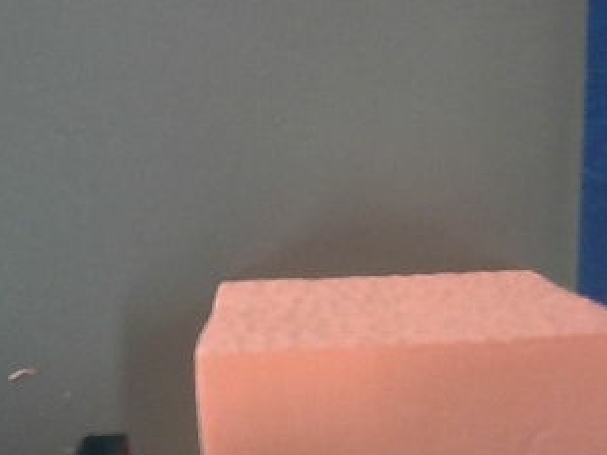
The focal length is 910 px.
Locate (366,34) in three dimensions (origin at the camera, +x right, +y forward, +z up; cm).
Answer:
(1.2, 16.8, 3.6)

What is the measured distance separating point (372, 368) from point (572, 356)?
25mm

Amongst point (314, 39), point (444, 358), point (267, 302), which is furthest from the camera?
point (314, 39)

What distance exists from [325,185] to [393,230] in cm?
1.5

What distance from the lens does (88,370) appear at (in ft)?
0.571

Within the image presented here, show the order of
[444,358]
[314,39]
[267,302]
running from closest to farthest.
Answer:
[444,358] → [267,302] → [314,39]

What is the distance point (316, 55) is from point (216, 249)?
0.041 metres

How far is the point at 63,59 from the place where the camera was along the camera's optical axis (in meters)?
0.168

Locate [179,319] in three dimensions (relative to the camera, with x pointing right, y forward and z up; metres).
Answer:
(-0.024, 0.173, -0.018)

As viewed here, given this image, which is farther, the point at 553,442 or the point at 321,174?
the point at 321,174

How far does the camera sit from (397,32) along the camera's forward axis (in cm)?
16.8

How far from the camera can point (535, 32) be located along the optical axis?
0.554ft

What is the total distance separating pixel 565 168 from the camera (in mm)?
172

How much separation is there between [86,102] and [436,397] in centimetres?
9.1

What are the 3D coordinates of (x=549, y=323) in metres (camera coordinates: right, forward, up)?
(0.033, 0.121, -0.013)

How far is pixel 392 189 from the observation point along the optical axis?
0.562 ft

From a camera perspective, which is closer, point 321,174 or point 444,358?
point 444,358

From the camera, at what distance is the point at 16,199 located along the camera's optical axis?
0.559 ft

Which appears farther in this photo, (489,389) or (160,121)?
(160,121)

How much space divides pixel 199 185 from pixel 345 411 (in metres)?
0.070

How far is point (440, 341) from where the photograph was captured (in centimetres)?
11.2

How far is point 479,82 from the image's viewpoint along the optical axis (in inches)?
6.68

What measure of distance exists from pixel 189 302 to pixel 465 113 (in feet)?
0.207
